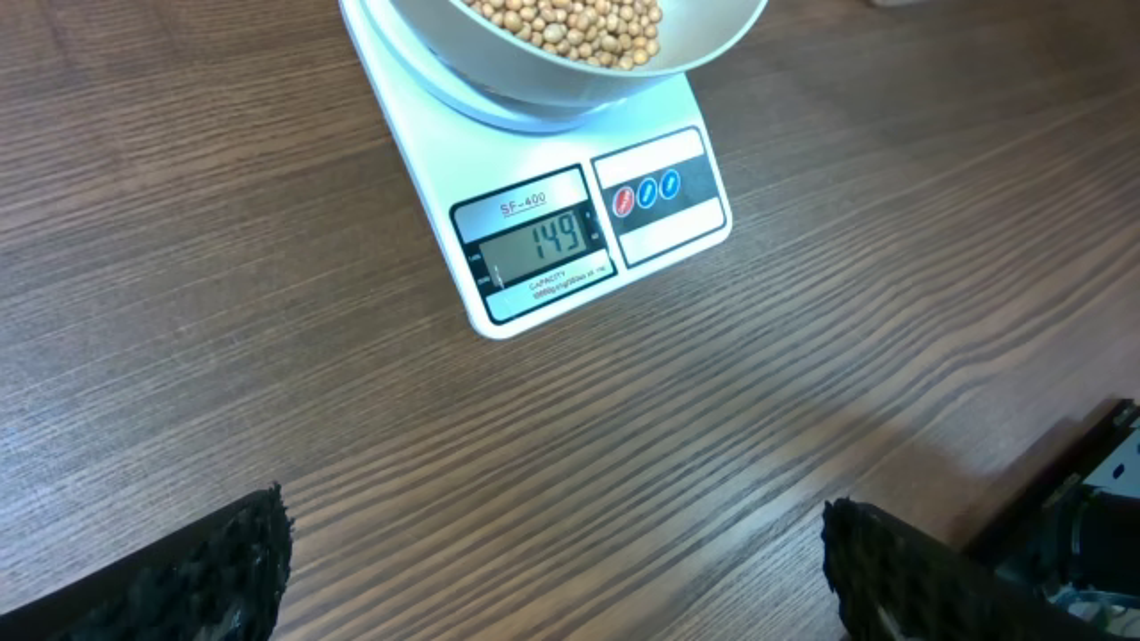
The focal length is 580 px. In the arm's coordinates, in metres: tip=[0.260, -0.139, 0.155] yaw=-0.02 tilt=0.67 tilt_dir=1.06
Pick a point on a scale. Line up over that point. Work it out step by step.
Scale: at (576, 198)
Going straight down, the gripper lands at: (432, 444)
Gap right in the picture ~ 0.059 m
Gap up in the picture ~ 0.112 m
Picture right, in the arm's axes = (cos(yaw), sin(yaw)) = (cos(-0.02), sin(-0.02)) = (1.000, -0.020)
Picture up, in the arm's axes = (-sin(yaw), cos(yaw)) = (0.020, 1.000)
Move = gap right * picture right + gap up * picture up = 0.059 * (1.000, -0.020) + 0.112 * (0.020, 1.000) = (0.061, 0.111) m
New position = tip + move = (0.260, -0.139) + (0.061, 0.111) = (0.321, -0.028) m
Length of the move = sqrt(0.061**2 + 0.111**2) = 0.127 m
Already lined up (within 0.02 m)? 0.127 >= 0.02, so no
